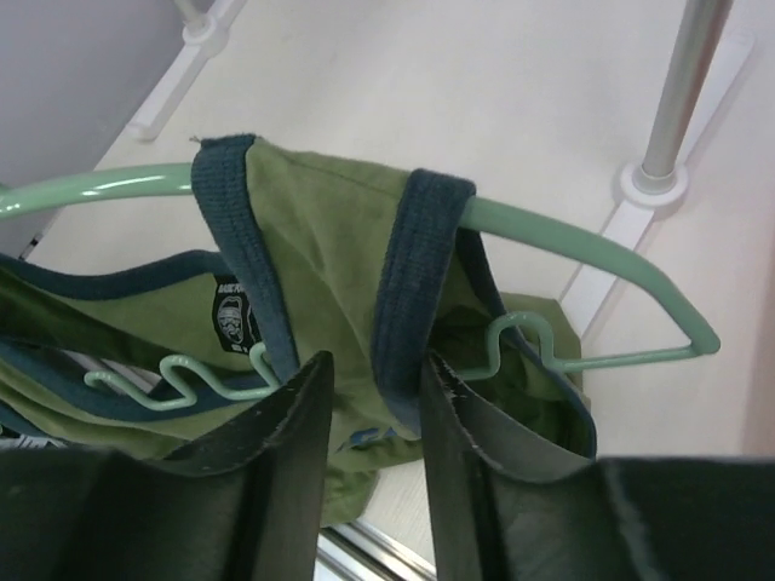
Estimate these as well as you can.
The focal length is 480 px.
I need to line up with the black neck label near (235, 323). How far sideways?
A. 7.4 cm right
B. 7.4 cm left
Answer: B.
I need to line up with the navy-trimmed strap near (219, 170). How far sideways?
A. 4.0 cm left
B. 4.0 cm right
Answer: A.
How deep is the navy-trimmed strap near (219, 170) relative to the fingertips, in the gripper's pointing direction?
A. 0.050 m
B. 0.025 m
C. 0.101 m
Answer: B.
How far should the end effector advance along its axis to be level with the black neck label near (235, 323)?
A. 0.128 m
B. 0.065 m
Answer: B.
